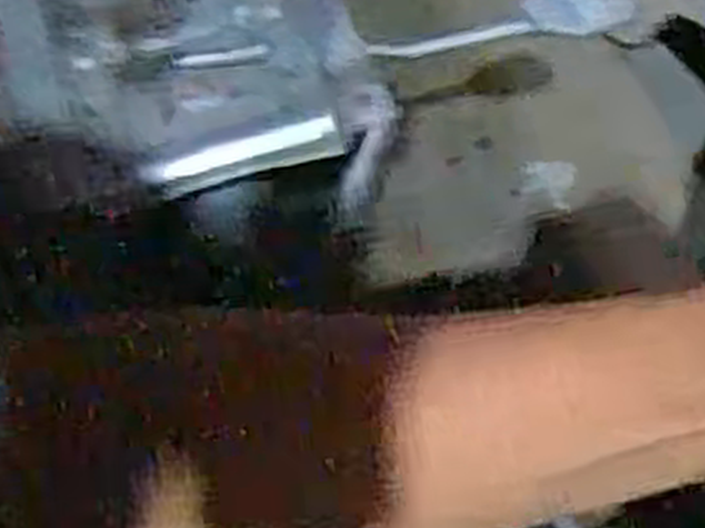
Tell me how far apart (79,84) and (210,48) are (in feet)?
0.233

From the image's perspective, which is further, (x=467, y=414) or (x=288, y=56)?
(x=288, y=56)

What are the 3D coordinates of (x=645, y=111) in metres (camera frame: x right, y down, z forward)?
(0.261, -0.136, 1.093)

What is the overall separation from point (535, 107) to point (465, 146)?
0.240 feet

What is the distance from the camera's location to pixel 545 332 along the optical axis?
356 mm

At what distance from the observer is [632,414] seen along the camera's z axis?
13.78 inches

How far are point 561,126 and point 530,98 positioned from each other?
38mm

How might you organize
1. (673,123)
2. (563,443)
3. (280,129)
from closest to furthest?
(563,443) < (280,129) < (673,123)

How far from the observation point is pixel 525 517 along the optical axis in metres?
0.375

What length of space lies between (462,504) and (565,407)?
4.3 centimetres

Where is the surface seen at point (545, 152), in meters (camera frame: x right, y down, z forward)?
(0.174, -0.100, 1.107)

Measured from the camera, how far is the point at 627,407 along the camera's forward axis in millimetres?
350

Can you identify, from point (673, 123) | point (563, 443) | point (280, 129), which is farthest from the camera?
point (673, 123)

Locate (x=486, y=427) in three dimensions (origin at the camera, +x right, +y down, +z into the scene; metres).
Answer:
(0.039, 0.047, 0.356)

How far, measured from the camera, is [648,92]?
3.601 feet

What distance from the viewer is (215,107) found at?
0.641m

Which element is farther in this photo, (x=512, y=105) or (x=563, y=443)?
(x=512, y=105)

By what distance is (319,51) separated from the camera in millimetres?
651

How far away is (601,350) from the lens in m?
0.351

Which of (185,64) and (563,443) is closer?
(563,443)

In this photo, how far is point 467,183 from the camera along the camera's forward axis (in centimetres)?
112.7

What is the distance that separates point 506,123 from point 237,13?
0.493 metres

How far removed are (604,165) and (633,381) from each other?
0.773 metres
